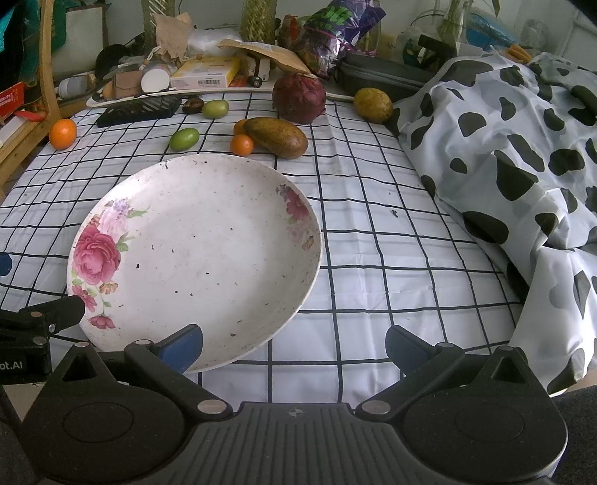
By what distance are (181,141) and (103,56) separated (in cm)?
78.5

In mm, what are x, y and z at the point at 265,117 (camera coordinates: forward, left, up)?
(287, 33, 161)

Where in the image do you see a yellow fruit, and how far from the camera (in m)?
[373, 105], 0.364 m

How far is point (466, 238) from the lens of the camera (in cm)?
26.6

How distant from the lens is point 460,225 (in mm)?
275

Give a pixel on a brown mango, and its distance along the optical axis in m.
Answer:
[275, 136], 0.281 m

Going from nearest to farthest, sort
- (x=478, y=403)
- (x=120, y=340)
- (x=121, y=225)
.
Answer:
(x=478, y=403), (x=120, y=340), (x=121, y=225)

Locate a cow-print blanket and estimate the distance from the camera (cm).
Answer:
[522,157], 25.9 cm

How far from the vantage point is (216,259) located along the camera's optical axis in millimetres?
215

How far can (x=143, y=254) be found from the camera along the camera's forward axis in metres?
0.21

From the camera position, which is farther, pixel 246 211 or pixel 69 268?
pixel 246 211

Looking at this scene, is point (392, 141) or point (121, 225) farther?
point (392, 141)

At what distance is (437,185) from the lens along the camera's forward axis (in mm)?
304

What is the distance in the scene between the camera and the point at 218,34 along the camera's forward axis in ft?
1.42

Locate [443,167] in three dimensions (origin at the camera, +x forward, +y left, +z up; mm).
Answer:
(300, -186, 115)

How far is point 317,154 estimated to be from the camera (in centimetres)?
32.0

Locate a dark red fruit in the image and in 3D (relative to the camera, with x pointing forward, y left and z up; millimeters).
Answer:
(299,98), at (322, -6, 211)

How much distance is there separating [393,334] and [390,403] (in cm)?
6.7

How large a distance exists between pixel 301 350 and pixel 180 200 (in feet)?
0.57

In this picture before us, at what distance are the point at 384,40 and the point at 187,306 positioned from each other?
82.3 cm

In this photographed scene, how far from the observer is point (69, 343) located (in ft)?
0.52

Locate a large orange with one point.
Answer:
(63, 133)
